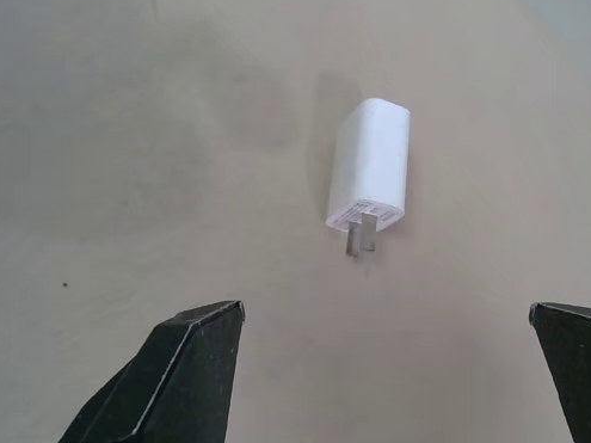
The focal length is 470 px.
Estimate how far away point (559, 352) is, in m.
0.092
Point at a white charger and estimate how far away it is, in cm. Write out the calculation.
Position in the image: (369, 182)
Opposite edges: (361, 251), (379, 99)
Size in the image = √((379 − 361)² + (251 − 99)²) = 153 px
Real size ≈ 6.3 cm
Depth = focal length × real size / size in the image = 470 × 6.3 / 153 = 19.4 cm
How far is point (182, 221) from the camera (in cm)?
19.1
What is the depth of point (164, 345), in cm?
7.1
